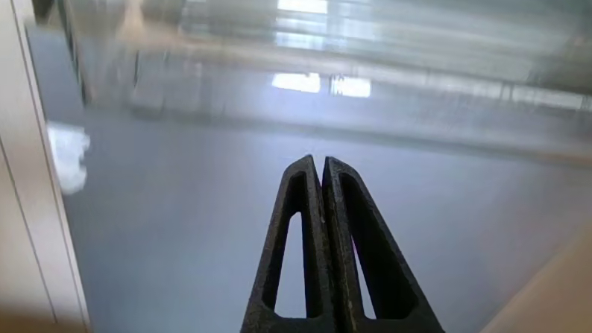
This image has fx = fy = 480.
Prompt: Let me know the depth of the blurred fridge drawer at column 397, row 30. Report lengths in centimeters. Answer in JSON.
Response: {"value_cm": 46.0}

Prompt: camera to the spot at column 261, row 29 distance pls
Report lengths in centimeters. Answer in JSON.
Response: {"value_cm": 45.0}

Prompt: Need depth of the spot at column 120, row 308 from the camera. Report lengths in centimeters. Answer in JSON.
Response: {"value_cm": 69.2}

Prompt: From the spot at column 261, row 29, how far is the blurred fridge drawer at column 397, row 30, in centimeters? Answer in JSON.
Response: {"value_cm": 12.6}

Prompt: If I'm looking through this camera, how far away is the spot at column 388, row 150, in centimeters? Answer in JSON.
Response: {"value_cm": 49.2}

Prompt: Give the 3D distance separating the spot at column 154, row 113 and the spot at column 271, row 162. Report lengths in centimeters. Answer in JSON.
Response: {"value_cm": 12.5}

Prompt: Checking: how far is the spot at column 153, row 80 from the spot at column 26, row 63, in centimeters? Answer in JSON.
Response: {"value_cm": 18.0}

